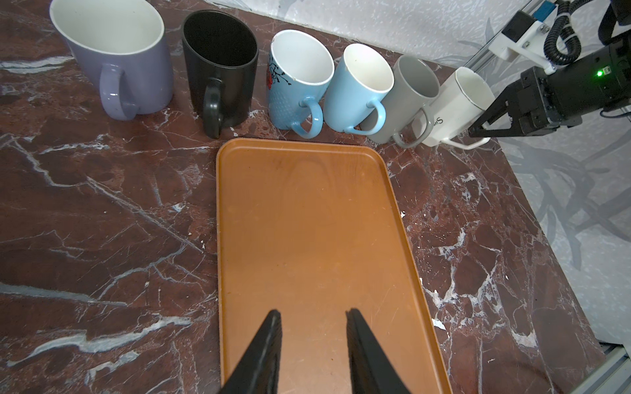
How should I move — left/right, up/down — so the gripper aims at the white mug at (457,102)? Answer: Right by 0.229 meters, up by 0.056 meters.
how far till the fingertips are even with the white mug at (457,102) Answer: 0.306 meters.
